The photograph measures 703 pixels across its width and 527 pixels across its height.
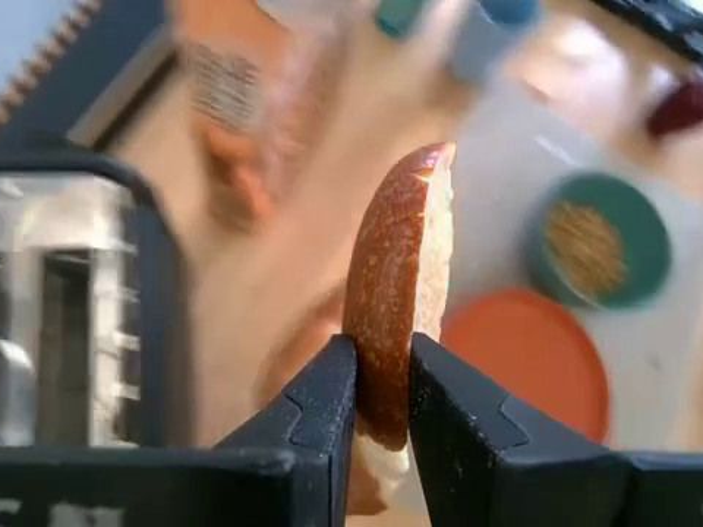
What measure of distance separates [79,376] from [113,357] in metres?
0.02

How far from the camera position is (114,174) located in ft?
0.91

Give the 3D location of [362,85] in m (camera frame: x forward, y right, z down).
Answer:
(0.549, 0.012, -0.205)

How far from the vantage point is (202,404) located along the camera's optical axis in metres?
0.42

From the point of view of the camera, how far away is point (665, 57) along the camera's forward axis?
2.236 ft

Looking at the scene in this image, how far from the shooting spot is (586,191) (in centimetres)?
52.0

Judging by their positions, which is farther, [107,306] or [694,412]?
[694,412]

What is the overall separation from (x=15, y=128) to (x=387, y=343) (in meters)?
0.50

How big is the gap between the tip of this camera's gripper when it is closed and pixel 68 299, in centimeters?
21.5

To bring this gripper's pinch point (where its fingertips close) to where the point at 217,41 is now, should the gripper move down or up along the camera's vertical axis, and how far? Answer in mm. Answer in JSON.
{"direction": "up", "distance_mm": 127}

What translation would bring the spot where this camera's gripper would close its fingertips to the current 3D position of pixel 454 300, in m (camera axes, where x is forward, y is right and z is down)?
(0.392, 0.102, 0.019)

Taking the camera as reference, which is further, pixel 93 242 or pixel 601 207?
pixel 601 207

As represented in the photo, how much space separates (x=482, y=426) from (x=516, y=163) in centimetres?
55.4

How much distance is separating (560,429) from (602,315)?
0.54 meters

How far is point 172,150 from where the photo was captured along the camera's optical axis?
0.48m

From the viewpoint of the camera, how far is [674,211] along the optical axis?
0.61 meters

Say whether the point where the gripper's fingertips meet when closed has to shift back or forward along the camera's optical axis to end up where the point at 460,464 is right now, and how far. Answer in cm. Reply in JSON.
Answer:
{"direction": "back", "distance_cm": 4.0}

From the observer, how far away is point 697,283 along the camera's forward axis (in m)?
0.59

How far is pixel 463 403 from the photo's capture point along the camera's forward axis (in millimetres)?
71

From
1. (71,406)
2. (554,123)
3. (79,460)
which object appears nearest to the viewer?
(79,460)

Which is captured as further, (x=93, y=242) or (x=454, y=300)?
(x=454, y=300)

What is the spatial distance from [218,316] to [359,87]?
30.6 centimetres

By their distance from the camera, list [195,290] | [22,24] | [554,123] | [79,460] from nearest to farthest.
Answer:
[79,460]
[195,290]
[554,123]
[22,24]

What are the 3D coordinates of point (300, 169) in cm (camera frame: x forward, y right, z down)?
(50.3, -5.4, -10.0)

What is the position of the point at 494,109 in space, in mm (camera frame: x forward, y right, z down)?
(585, 173, -188)

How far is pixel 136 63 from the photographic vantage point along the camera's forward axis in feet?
1.61

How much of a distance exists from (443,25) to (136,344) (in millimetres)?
540
